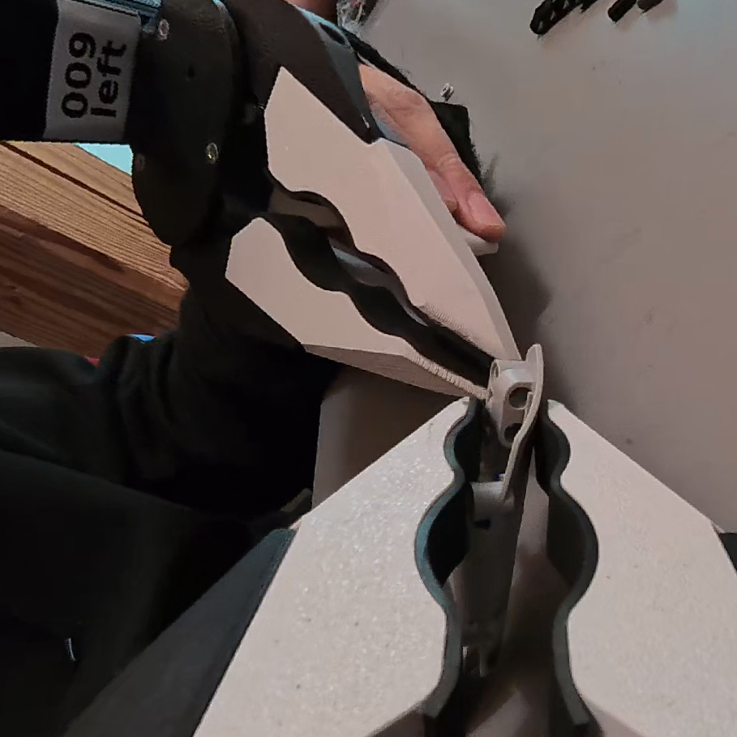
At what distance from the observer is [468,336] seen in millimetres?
160

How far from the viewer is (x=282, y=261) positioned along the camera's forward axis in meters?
0.204

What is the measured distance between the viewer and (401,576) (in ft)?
0.275

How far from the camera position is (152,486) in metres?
0.428

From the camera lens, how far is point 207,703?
0.231 feet

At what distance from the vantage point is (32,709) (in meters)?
0.291

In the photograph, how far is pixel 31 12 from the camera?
0.208 meters

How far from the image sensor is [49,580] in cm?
33.2
